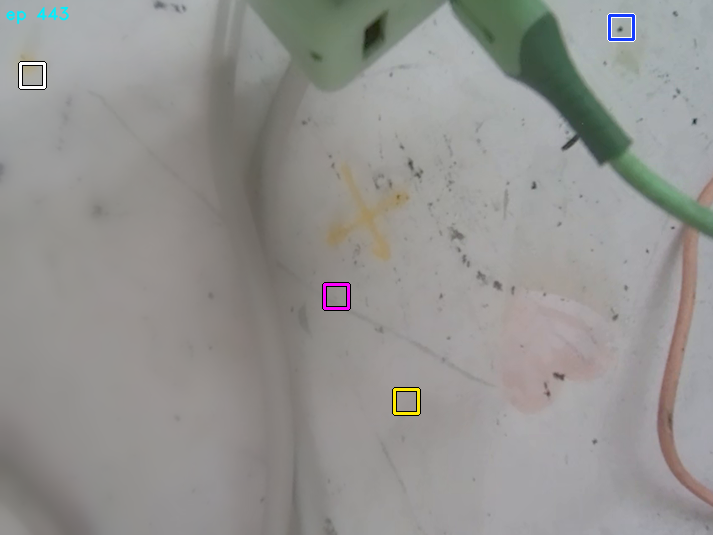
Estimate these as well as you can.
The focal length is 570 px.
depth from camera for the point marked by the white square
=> About 136 mm.
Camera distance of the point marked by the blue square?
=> Its depth is about 174 mm.
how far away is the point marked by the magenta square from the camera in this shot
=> Around 155 mm.
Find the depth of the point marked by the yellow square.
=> Depth: 161 mm.
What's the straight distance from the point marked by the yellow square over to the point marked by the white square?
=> Roughly 127 mm in a straight line.
